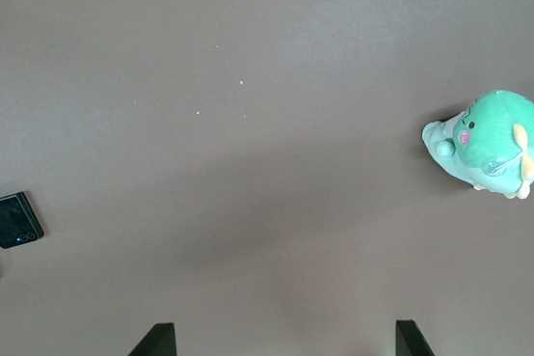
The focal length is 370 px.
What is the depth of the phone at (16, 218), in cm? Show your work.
Actual size ≈ 8.7 cm
Endpoints: (10, 195), (23, 244)
Size in the image = √((23 - 10)² + (244 - 195)²) = 51 px
Depth = focal length · actual size / size in the image = 370 · 8.7 / 51 = 63.1 cm
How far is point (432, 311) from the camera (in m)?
0.681
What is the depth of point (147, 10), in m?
0.537
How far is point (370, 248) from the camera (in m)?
0.645
